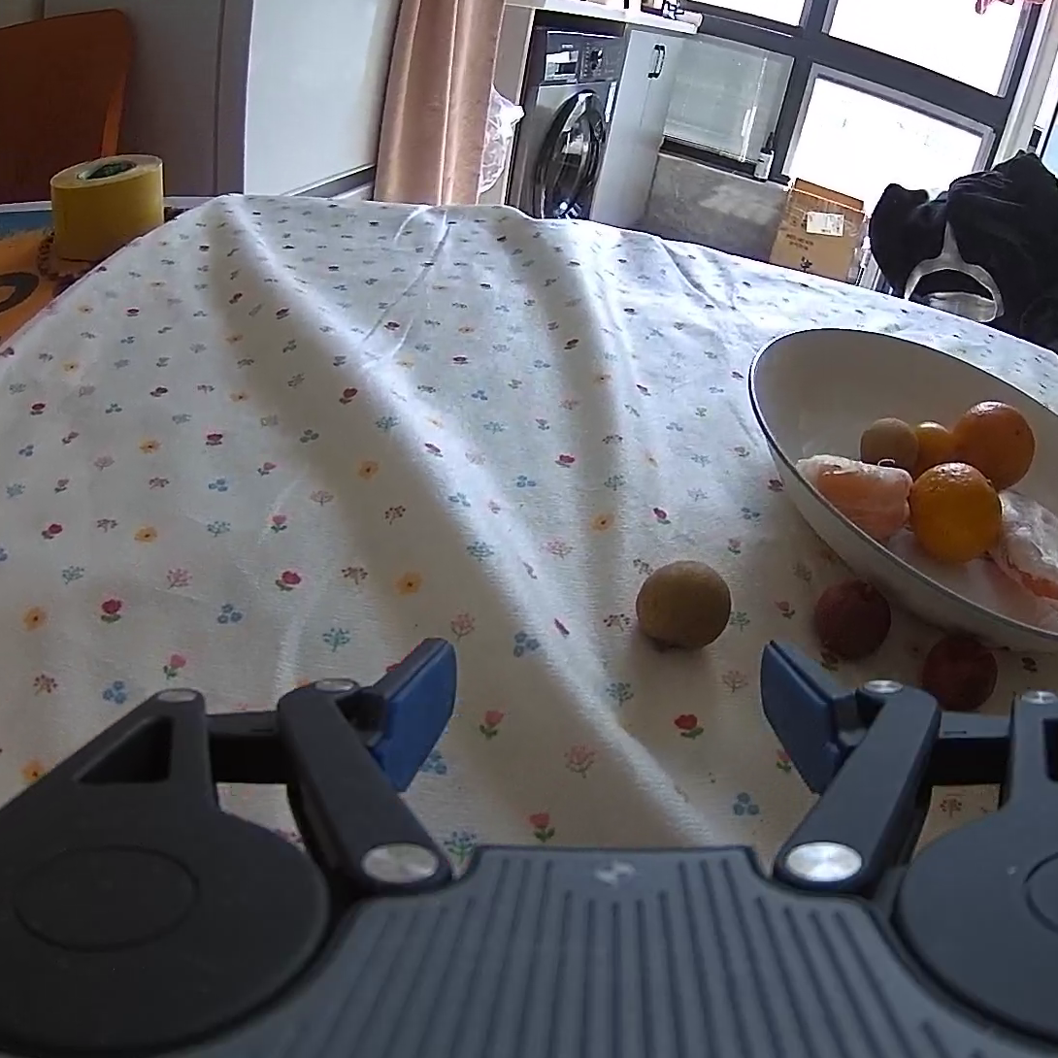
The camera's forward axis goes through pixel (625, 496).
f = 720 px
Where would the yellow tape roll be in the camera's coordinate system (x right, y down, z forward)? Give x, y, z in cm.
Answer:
(-30.1, -17.0, 33.3)
